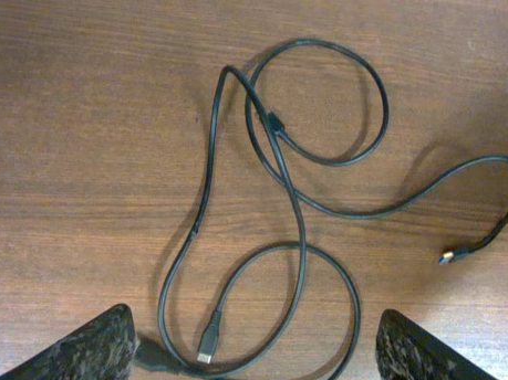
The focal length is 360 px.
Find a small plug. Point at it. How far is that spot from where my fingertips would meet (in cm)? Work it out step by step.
Where the fingertips would meet: pixel (259, 326), depth ≈ 9.5 cm
Small plug: pixel (209, 338), depth ≈ 32.4 cm
Forward = object depth - fingertip depth = 32.4 - 9.5 = 22.9 cm
Right of the fingertips ≈ -4.7 cm
Down from the fingertips ≈ 9.2 cm
Total distance = √(forward² + right² + down²) = √(22.9² + (-4.7)² + 9.2²) = 25.1 cm
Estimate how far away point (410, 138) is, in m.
0.39
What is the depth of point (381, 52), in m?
0.40
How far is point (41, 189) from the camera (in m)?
0.33
